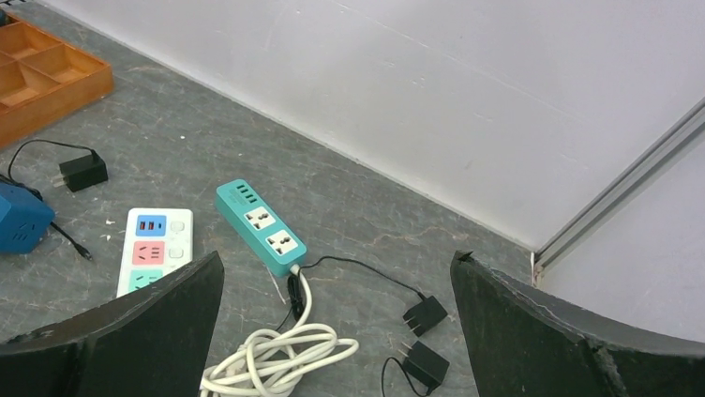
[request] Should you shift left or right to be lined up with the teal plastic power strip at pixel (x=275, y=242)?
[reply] Pretty sure it's left.
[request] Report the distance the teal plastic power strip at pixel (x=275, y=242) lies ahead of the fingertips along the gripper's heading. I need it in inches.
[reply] Around 9 in to go.
